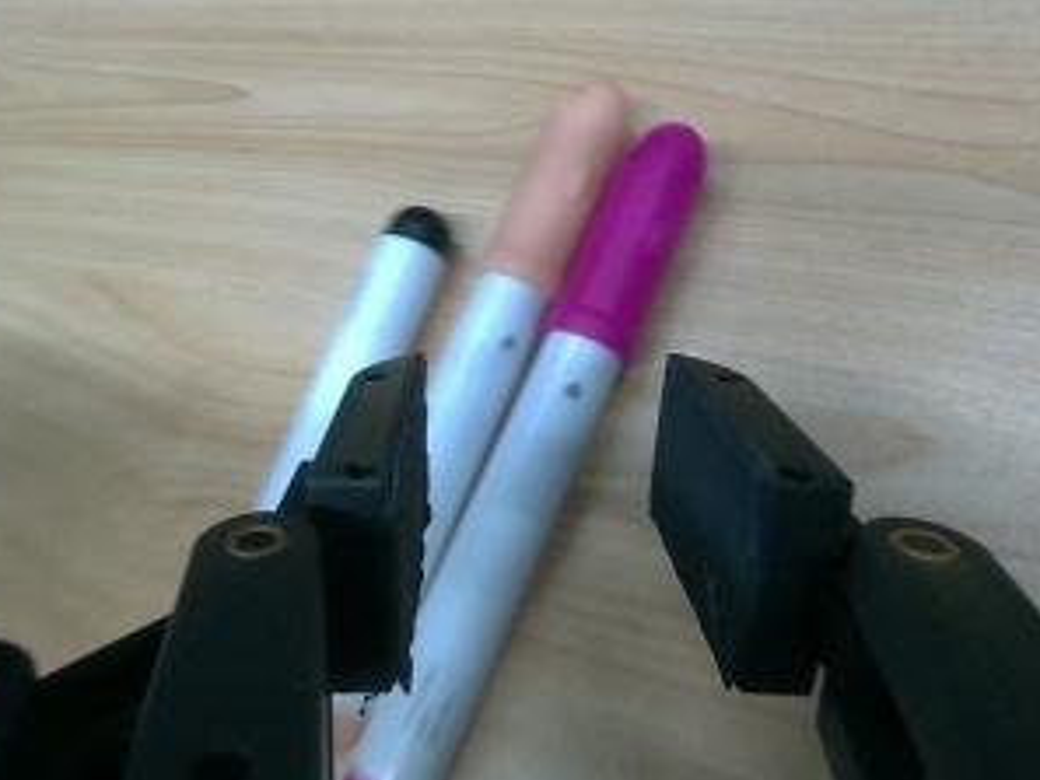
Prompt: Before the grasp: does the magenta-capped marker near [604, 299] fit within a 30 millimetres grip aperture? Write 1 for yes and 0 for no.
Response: 1

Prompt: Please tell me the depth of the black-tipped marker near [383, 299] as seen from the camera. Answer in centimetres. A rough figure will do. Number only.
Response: 15

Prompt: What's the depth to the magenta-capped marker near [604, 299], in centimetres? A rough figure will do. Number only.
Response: 13

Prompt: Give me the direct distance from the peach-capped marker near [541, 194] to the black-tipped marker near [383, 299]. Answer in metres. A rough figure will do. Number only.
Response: 0.04

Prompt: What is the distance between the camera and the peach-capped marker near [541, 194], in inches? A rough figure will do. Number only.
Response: 6

